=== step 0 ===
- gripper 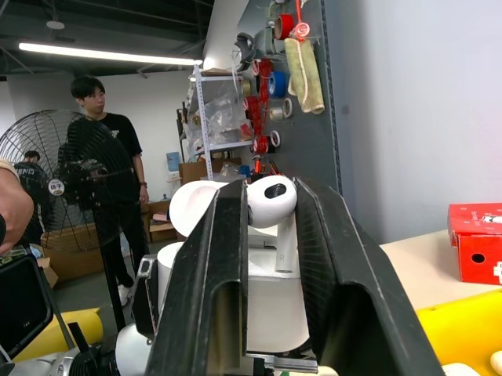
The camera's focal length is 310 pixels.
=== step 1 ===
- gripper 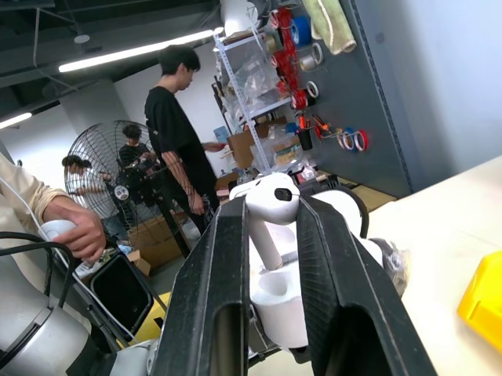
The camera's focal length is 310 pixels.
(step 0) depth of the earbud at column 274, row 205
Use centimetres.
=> 8.8
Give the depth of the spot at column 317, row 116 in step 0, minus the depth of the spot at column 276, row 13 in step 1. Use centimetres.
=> -17.7
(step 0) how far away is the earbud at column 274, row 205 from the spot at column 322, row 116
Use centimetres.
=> 103.0
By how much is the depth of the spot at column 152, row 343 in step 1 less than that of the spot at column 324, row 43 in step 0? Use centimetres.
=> 69.0
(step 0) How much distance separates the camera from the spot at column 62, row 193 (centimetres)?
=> 106.4
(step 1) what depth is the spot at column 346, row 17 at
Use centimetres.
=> 93.3
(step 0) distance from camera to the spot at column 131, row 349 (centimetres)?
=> 26.6
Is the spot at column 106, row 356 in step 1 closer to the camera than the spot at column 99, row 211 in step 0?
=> Yes.
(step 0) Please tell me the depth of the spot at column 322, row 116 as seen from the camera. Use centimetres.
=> 105.9
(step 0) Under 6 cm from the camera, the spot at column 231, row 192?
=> No.
